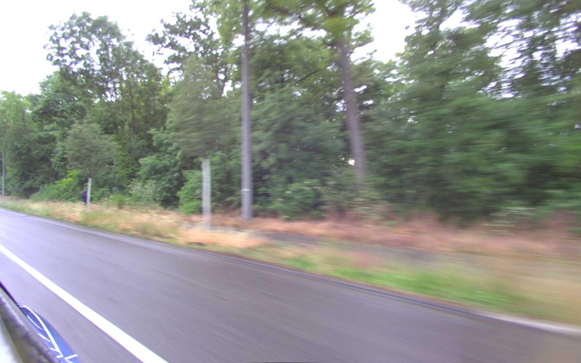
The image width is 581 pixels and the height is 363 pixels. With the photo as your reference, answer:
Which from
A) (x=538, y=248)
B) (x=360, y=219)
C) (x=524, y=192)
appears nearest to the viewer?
(x=538, y=248)

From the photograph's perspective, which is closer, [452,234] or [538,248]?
[538,248]

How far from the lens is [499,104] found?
9038mm

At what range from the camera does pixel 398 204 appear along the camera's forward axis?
10688 mm

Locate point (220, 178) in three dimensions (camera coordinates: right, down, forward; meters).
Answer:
(-3.70, -0.13, 17.15)

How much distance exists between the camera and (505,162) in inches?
336

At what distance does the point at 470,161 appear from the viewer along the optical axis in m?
9.59

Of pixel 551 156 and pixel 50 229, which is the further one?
pixel 50 229

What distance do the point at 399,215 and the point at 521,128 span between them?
442cm

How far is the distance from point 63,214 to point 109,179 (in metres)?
15.4

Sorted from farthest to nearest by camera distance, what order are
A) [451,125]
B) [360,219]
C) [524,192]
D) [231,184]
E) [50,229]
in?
[231,184] > [50,229] > [360,219] > [451,125] > [524,192]

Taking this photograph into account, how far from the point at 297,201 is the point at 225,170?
20.2 feet

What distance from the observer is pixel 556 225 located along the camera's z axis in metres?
7.82

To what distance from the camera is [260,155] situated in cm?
1587

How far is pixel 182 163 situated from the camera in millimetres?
22958

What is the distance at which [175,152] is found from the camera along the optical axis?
2329 cm

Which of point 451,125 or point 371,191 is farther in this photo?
point 371,191

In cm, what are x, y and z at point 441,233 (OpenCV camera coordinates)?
(484, 159, 937)

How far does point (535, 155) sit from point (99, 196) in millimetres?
31407

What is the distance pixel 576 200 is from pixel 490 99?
335 cm

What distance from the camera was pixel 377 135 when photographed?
14256 millimetres

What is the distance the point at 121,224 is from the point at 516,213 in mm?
13556

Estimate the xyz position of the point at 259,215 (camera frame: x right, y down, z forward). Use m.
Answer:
(-1.45, 1.87, 16.61)
